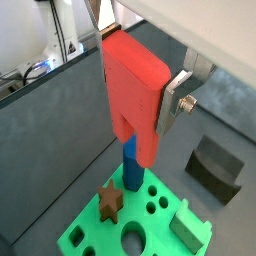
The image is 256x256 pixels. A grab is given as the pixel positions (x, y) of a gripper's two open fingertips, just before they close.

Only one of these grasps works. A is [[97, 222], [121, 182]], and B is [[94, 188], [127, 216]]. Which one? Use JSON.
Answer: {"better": "B", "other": "blocked"}

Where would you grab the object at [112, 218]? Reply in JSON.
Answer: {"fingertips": [[94, 198], [127, 206]]}

